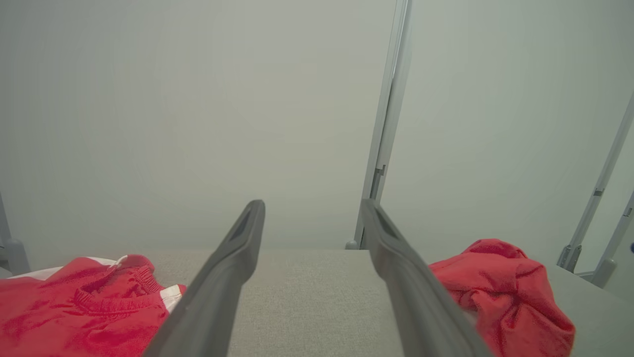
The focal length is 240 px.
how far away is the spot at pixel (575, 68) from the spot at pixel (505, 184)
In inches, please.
18
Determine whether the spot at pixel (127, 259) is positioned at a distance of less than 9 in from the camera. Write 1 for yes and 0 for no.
0
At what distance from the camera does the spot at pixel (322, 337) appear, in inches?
11
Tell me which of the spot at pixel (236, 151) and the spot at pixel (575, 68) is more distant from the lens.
spot at pixel (575, 68)
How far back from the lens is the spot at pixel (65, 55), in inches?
20
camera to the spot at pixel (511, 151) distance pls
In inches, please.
32
